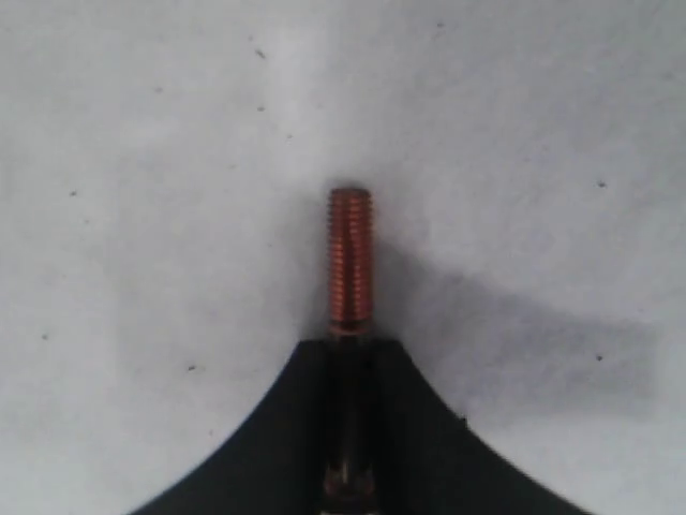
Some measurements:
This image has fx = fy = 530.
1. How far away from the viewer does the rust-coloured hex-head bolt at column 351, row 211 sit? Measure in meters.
0.107 meters.
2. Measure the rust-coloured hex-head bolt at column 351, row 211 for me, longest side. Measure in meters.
0.031 meters.
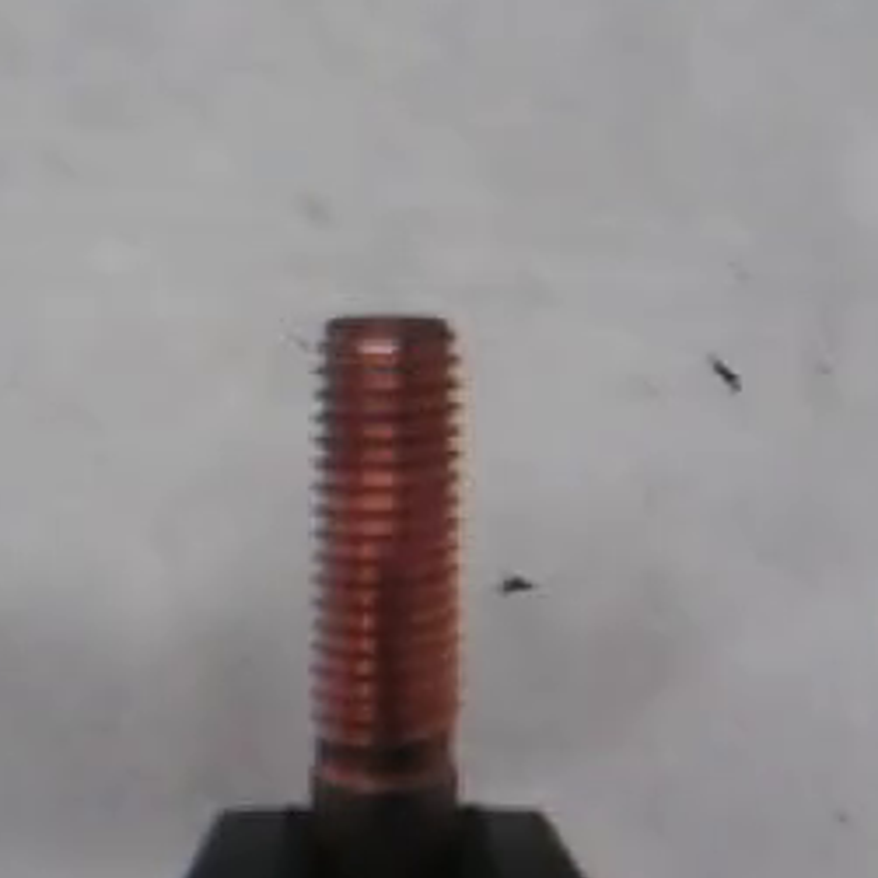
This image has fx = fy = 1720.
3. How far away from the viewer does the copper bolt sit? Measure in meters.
0.104 meters.
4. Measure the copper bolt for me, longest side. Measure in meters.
0.029 meters.
